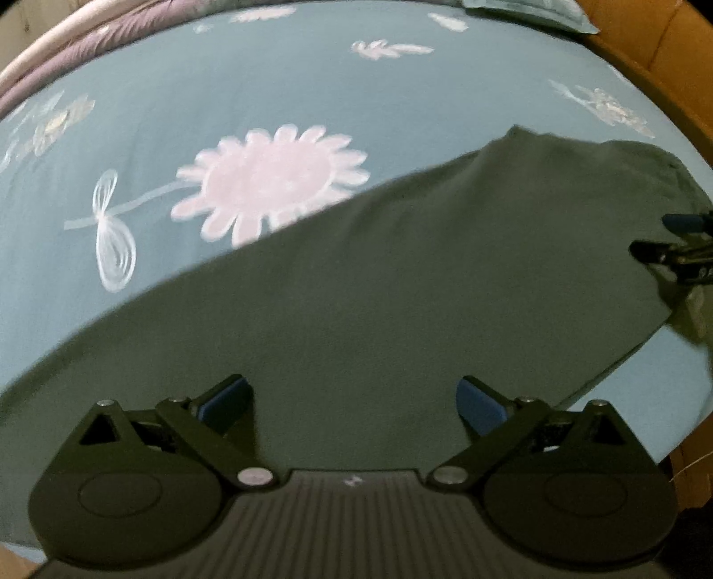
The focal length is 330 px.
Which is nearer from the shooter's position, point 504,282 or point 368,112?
point 504,282

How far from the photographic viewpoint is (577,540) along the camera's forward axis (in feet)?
0.114

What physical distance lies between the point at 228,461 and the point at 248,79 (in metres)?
0.396

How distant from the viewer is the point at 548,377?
0.151m

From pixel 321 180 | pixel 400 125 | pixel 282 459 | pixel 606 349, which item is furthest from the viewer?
pixel 400 125

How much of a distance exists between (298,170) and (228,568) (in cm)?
23.6

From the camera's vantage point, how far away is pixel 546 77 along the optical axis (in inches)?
14.33

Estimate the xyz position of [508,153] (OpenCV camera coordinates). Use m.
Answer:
(0.125, -0.117, 0.226)

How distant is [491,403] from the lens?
10.7 cm

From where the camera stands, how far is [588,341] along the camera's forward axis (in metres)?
0.161

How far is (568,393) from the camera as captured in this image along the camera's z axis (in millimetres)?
146

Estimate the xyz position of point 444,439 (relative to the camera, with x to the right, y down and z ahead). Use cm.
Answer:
(4.2, 6.4, 13.8)

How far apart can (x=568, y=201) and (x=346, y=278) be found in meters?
0.190

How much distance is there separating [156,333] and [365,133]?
0.218 metres

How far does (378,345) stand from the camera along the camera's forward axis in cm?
15.7

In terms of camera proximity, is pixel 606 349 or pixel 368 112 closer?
pixel 606 349

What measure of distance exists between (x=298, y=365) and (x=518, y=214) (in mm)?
173

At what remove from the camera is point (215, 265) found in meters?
0.174

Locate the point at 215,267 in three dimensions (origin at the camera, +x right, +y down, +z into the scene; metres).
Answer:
(-0.076, -0.018, 0.173)

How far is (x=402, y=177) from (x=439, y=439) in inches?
6.40

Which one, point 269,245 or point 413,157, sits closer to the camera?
point 269,245

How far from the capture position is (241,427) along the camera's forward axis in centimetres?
13.9

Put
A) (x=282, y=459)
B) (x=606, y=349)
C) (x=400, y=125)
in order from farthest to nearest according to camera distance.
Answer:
(x=400, y=125) → (x=606, y=349) → (x=282, y=459)
